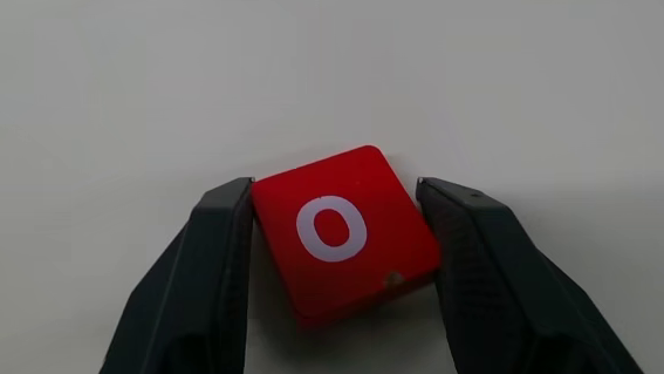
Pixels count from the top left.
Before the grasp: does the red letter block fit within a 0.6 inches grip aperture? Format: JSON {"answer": false}
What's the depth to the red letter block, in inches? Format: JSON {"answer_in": 3.7}
